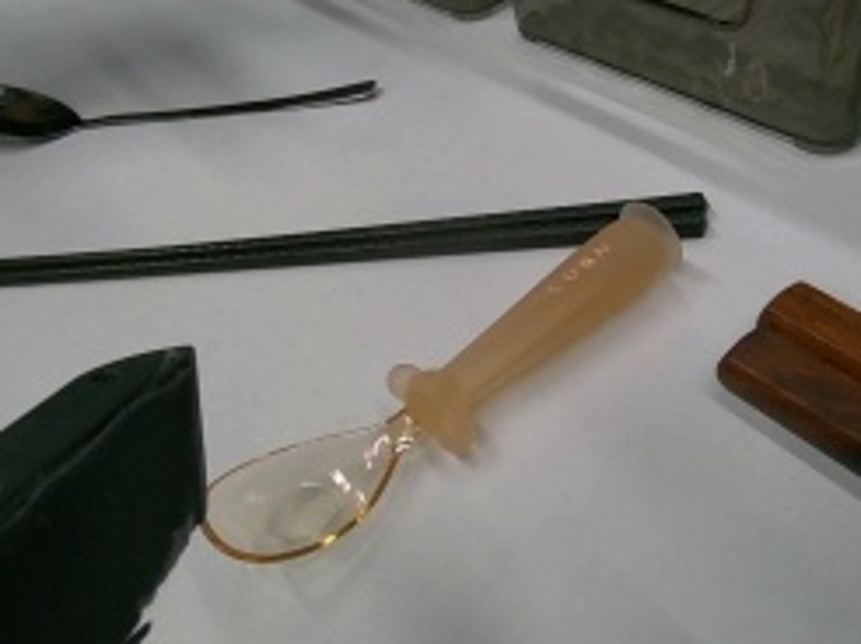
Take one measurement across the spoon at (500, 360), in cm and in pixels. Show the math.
True span ≈ 12.8 cm
Endpoints: (218, 548), (676, 243)
Span in the image = sqrt((676 - 218)^2 + (548 - 243)^2) = 550 px
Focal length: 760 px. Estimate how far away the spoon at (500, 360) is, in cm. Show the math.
Distance = focal length * true span / span in the image = 760 * 12.8 / 550 = 17.7 cm
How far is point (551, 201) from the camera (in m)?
0.229
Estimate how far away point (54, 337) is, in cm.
22.7
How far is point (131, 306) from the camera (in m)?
0.231
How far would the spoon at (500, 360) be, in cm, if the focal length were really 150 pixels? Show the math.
Distance = focal length * true span / span in the image = 150 * 12.8 / 550 = 3.5 cm
